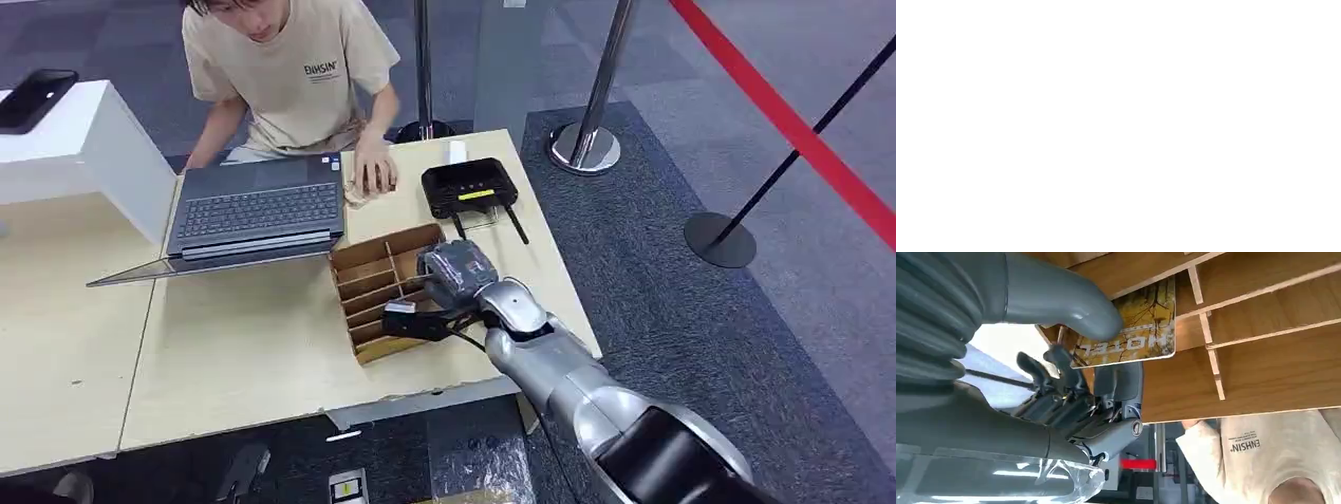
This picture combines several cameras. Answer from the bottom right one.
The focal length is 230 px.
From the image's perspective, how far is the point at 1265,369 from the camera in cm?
16.1

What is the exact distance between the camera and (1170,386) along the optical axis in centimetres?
19.5

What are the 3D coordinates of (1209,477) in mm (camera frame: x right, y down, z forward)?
(283, 307, 704)

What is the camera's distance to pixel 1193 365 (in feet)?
0.629

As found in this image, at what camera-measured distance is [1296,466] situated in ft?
2.049

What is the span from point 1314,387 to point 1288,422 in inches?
26.64

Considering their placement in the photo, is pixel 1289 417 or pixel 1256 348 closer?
pixel 1256 348

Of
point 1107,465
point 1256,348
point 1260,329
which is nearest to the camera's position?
point 1260,329

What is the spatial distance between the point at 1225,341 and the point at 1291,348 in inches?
2.62

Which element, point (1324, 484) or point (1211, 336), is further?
point (1324, 484)

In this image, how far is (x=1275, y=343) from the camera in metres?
0.165

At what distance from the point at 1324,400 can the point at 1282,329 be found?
0.199ft

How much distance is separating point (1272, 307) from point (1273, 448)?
69.4 centimetres

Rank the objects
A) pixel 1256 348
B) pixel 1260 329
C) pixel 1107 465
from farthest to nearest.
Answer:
pixel 1107 465
pixel 1256 348
pixel 1260 329

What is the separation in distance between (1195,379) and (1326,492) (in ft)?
2.304

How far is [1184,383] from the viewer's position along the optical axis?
0.623ft

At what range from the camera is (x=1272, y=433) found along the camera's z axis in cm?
67.6

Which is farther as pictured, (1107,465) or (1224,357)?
(1107,465)

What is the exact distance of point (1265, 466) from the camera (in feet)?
2.119

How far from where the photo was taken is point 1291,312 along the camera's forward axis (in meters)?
0.119

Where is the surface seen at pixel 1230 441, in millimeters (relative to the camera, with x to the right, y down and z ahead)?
(347, 193, 702)

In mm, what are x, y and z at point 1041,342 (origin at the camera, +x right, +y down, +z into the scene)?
(-117, -55, 343)

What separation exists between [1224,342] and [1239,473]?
2.251ft
